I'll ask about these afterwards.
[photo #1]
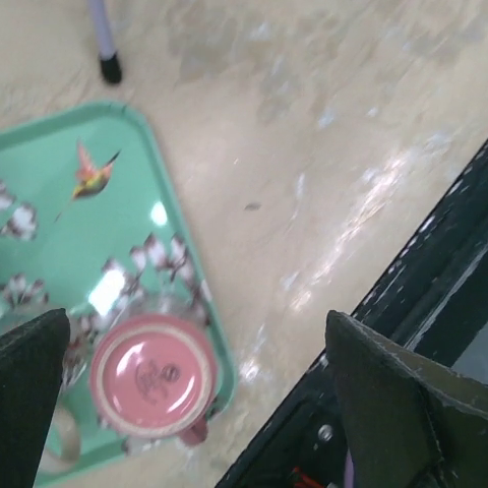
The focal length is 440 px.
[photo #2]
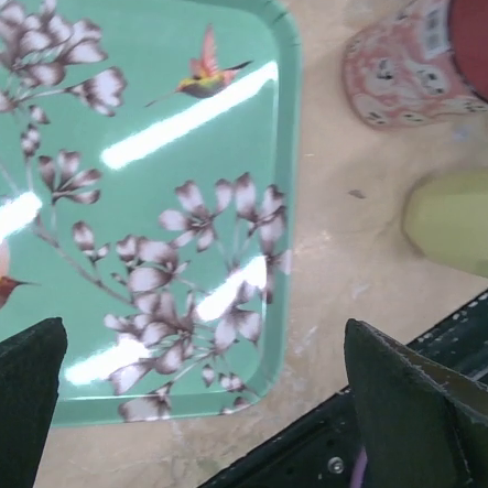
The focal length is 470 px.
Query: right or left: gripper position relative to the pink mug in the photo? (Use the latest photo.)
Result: left
